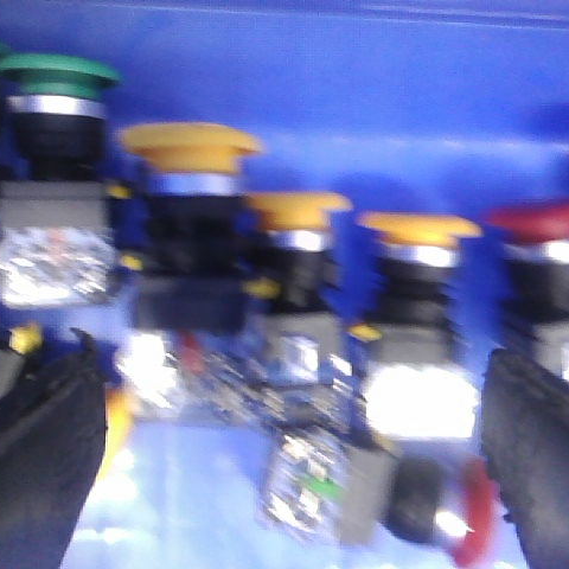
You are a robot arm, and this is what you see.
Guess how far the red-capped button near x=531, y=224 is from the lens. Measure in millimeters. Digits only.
196
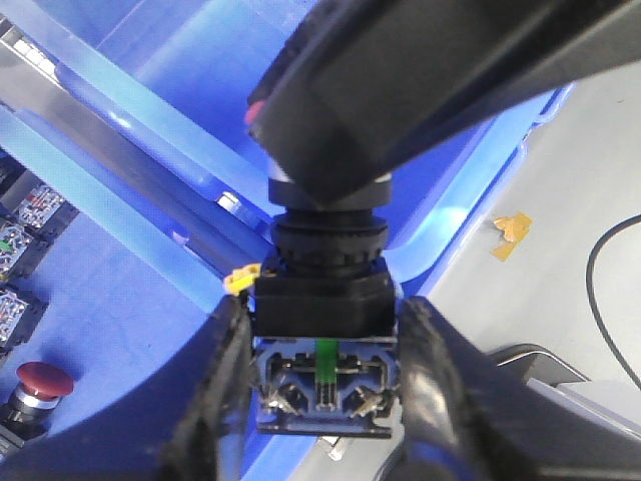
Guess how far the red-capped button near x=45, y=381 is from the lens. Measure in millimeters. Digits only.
332
